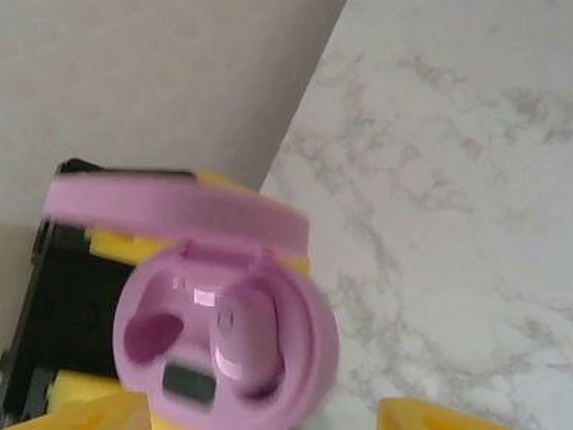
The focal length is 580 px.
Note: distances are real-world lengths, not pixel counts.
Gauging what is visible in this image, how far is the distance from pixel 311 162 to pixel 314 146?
2.0 cm

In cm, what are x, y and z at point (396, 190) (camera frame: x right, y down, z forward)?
(10.6, -2.4, 56.6)

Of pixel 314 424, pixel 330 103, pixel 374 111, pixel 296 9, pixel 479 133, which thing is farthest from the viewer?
pixel 296 9

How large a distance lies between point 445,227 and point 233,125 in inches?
14.04

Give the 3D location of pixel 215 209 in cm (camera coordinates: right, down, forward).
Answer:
(-1.2, -0.1, 9.5)

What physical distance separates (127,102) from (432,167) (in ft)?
1.201

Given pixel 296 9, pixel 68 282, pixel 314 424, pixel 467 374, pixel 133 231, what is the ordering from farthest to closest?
1. pixel 296 9
2. pixel 314 424
3. pixel 467 374
4. pixel 68 282
5. pixel 133 231

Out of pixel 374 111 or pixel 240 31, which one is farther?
pixel 240 31

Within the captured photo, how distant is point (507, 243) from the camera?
46.2 cm

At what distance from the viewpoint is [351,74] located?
666mm

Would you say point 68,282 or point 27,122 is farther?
point 27,122

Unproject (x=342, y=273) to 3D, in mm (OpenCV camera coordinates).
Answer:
(57, 59, 599)

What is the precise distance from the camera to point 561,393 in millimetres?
402

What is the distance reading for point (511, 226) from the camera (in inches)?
18.17

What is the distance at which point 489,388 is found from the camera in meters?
0.443

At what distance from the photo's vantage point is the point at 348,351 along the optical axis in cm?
56.5

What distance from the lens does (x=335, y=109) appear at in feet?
2.214

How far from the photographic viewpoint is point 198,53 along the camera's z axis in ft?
2.320

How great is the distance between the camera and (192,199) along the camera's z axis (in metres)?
0.094

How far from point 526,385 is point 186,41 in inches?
20.41

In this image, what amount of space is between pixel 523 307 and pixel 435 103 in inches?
8.39

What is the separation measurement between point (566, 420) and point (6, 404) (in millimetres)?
362
